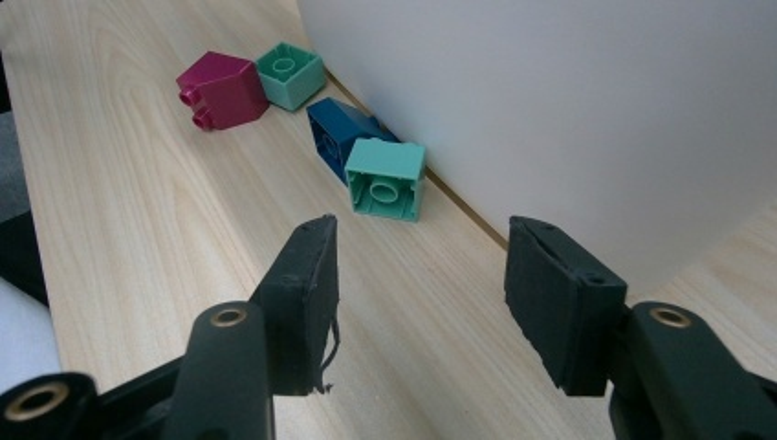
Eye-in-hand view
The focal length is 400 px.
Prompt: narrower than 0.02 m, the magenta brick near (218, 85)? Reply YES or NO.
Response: NO

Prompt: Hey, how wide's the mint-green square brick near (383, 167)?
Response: 0.034 m

